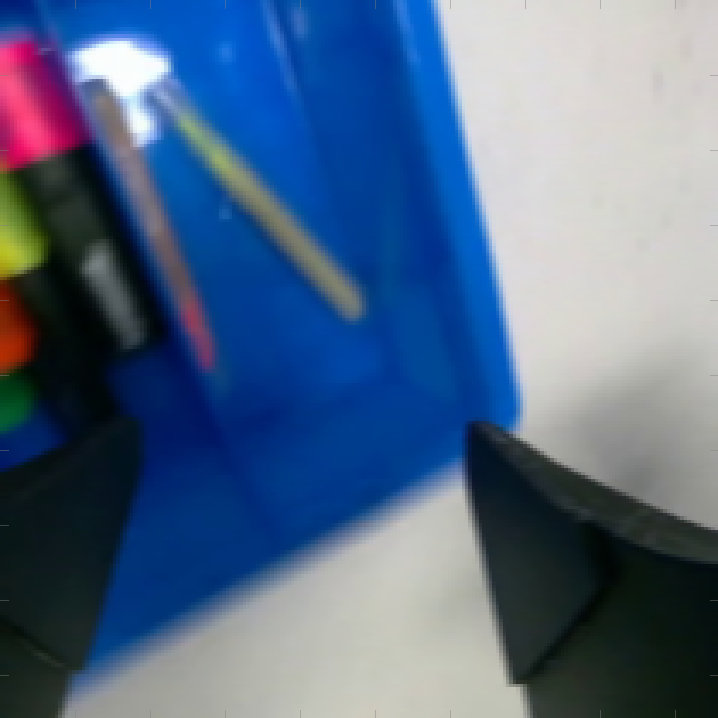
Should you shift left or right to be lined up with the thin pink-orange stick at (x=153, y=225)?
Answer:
Left.
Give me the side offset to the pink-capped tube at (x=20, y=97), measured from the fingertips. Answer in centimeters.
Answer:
8.4 cm to the left, approximately.
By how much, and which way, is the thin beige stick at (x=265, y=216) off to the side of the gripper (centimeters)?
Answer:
Probably 1.6 cm to the left.
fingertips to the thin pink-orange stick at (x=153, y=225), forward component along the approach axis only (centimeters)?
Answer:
8.8 cm forward.
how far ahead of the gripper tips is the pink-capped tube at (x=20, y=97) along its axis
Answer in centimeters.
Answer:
About 8.7 cm along the axis.
